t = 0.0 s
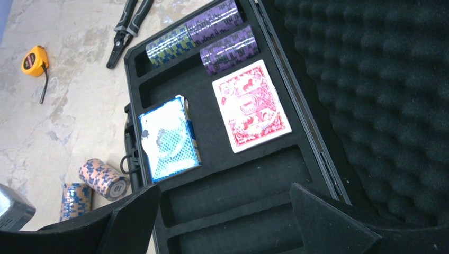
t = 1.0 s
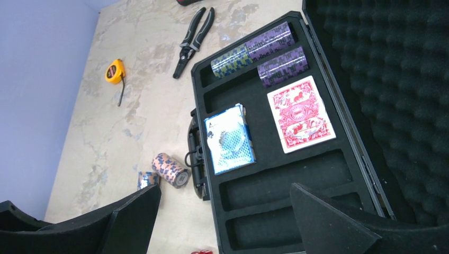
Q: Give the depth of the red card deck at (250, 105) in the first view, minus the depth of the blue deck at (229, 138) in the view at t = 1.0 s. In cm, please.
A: -8.5 cm
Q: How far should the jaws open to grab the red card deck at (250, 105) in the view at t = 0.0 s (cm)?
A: 6.5 cm
